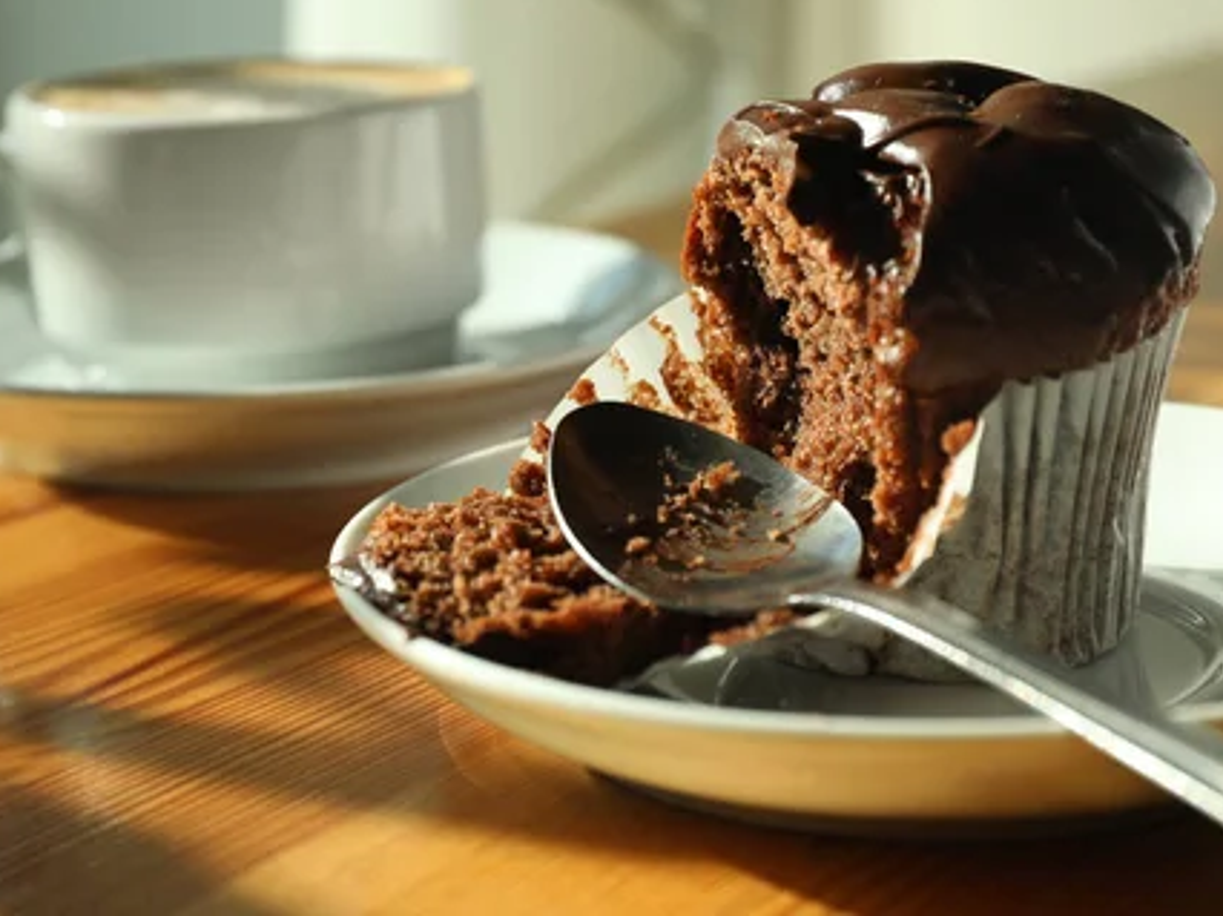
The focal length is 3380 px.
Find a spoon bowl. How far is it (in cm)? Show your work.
Pixel: (707, 509)
Edge pixels: (546, 460), (854, 572)
Span in the image = √((854 − 546)² + (572 − 460)²) = 328 px
Physical span ≈ 4.2 cm
Depth = focal length × physical span ÷ span in the image = 3380 × 4.2 ÷ 328 = 43.3 cm
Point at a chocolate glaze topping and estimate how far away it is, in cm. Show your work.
Pixel: (994, 213)
Edge pixels: (724, 127), (1195, 282)
Span in the image = √((1195 − 724)² + (282 − 127)²) = 496 px
Physical span ≈ 6.2 cm
Depth = focal length × physical span ÷ span in the image = 3380 × 6.2 ÷ 496 = 42.2 cm
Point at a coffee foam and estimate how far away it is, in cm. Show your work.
Pixel: (239, 90)
Edge pixels: (33, 96), (469, 78)
Span in the image = √((469 − 33)² + (96 − 78)²) = 436 px
Physical span ≈ 8.1 cm
Depth = focal length × physical span ÷ span in the image = 3380 × 8.1 ÷ 436 = 62.8 cm
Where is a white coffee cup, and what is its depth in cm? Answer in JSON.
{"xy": [225, 216], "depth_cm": 57.8}
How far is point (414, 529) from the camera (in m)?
0.444
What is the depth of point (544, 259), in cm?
66.4
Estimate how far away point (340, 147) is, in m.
0.582
